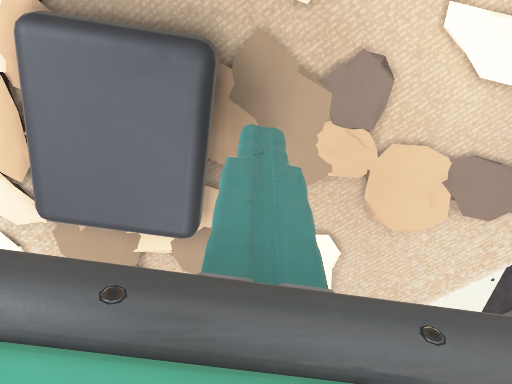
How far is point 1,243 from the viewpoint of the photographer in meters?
0.280

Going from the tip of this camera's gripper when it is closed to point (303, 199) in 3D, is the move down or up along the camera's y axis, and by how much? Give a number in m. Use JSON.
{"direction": "down", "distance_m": 0.025}

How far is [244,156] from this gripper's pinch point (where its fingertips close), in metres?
0.046

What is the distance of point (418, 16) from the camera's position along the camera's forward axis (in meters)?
0.211

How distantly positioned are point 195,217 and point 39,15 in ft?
0.428

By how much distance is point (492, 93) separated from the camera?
22.9 centimetres

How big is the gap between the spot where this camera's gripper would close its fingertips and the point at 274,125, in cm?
3.5

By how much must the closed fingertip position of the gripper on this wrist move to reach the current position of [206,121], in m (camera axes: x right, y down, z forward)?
(-0.029, -0.015, 0.009)

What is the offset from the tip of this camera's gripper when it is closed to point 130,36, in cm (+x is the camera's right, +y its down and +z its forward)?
(-6.3, -5.3, -1.2)

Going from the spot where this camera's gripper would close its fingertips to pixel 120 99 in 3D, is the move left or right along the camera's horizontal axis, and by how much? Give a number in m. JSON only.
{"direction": "left", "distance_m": 0.071}

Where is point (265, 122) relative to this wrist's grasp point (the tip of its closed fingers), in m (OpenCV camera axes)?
(0.003, -0.018, 0.029)

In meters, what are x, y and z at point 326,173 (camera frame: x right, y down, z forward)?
(0.044, -0.012, 0.252)

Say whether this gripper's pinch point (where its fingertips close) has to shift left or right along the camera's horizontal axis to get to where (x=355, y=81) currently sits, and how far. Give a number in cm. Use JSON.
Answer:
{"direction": "right", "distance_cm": 5.3}

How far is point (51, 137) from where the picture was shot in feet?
0.710

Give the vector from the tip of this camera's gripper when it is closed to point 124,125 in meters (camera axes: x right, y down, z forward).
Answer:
(-0.071, -0.013, 0.005)

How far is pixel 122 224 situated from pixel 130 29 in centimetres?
11.0

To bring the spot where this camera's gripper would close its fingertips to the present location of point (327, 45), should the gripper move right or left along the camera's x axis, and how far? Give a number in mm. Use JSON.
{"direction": "right", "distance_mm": 37}

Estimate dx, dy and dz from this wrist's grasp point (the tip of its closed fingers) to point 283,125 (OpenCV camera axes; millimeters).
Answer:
(14, -17, 30)

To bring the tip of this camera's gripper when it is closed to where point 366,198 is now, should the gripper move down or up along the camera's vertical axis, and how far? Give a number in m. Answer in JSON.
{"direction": "down", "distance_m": 0.027}

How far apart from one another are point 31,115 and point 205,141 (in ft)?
0.299
